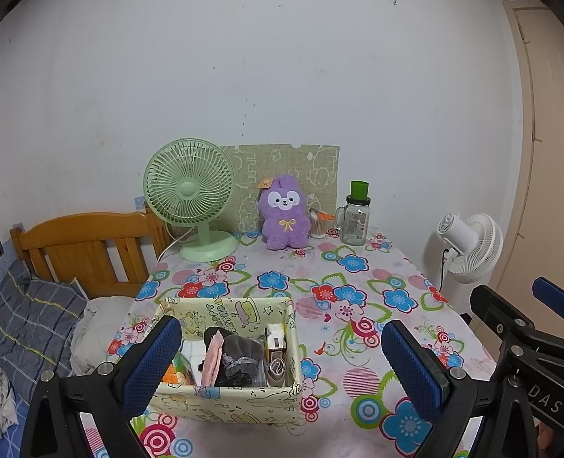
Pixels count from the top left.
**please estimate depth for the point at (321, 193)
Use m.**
Approximately 0.792 m.

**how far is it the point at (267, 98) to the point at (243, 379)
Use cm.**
Straight line: 70.9 cm.

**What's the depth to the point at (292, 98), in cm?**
Around 66.4 cm.

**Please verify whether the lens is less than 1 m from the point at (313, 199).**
yes

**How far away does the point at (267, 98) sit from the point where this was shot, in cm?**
The depth is 65.7 cm.

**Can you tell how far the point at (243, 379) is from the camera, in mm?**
Estimated at 247 mm.

